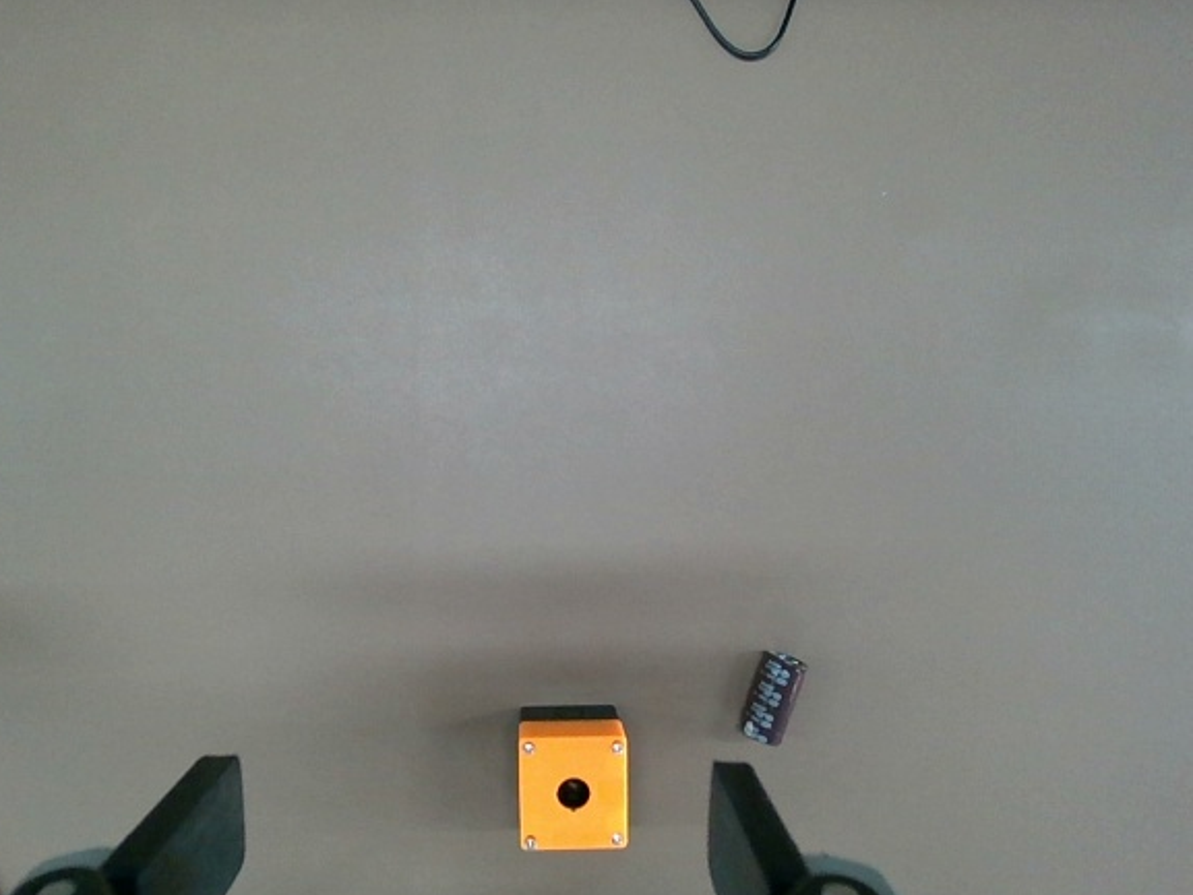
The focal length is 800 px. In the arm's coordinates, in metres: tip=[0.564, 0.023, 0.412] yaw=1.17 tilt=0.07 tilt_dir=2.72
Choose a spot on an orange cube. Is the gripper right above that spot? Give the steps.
Orange cube: pixel (571, 780)
Going straight down, the gripper lands at: (515, 548)
Gap right in the picture ≈ 0.036 m
Gap up in the picture ≈ -0.155 m
Picture right, in the arm's axes = (cos(yaw), sin(yaw)) = (cos(1.17), sin(1.17)) = (0.390, 0.921)
Picture up, in the arm's axes = (-sin(yaw), cos(yaw)) = (-0.921, 0.390)
Move = gap right * picture right + gap up * picture up = 0.036 * (0.390, 0.921) + (-0.155) * (-0.921, 0.390) = (0.157, -0.027) m
Goal = tip + move = (0.564, 0.023) + (0.157, -0.027) = (0.721, -0.004) m
Distance to move = sqrt(0.157^2 + (-0.027)^2) = 0.159 m
Lined up (within 0.02 m)? 0.159 >= 0.02, so no
